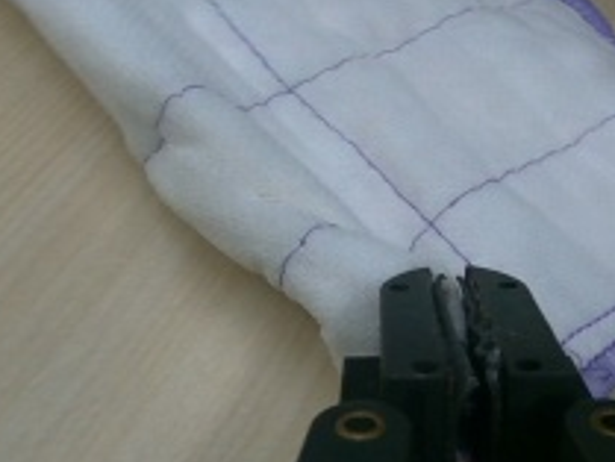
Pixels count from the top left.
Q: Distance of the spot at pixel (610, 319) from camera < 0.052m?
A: nope
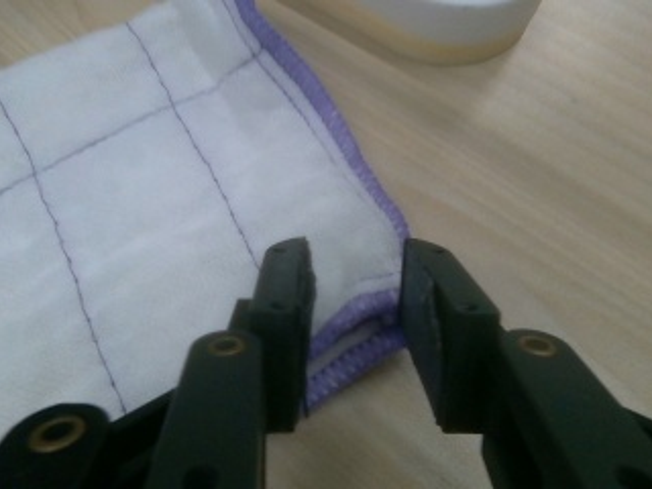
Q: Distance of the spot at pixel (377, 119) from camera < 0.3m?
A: yep
